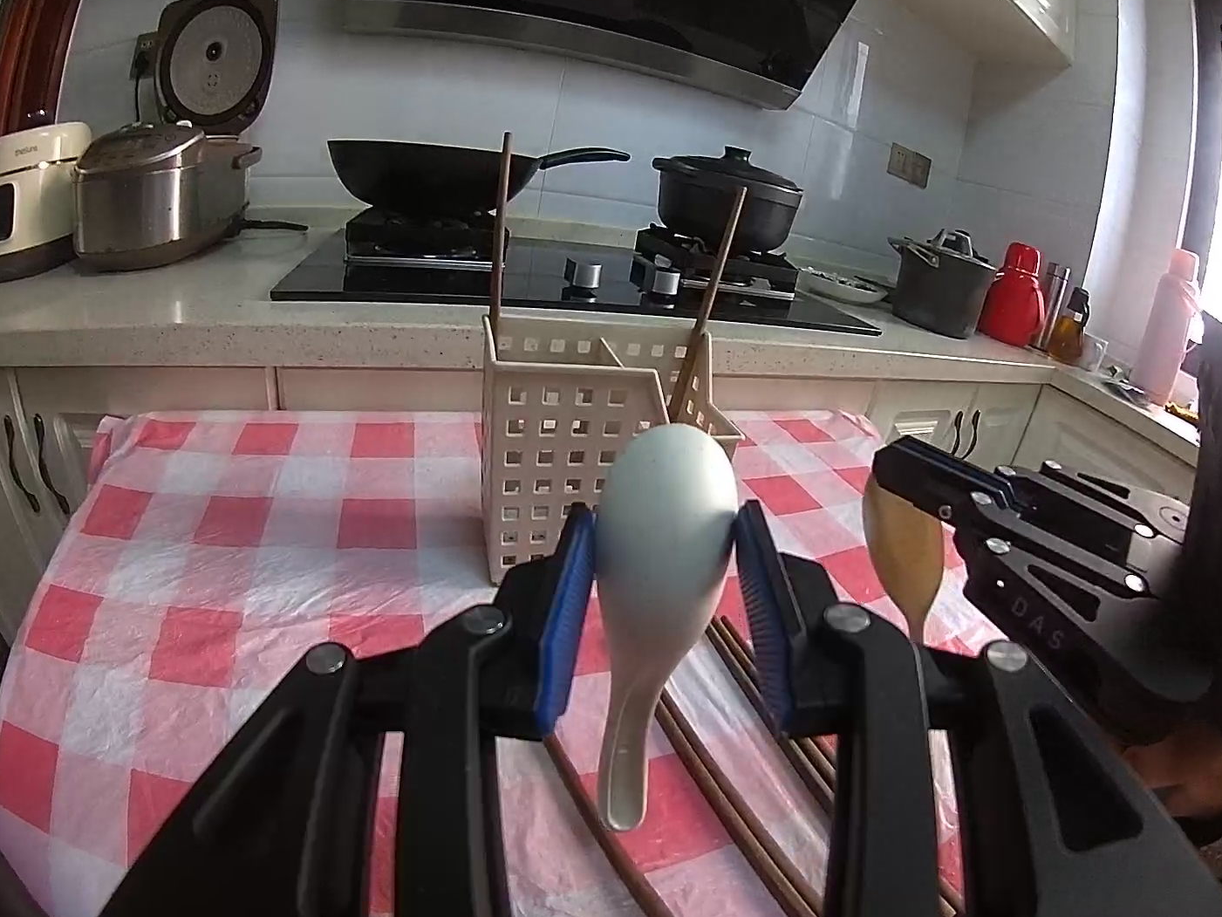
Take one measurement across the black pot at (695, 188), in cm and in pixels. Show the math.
Physical size ~ 22.3 cm
Edge pixels: (658, 202), (802, 197)
Apparent size = sqrt((802 - 658)**2 + (202 - 197)**2) = 144 px
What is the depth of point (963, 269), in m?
0.870
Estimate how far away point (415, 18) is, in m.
0.673
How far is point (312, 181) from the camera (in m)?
0.784
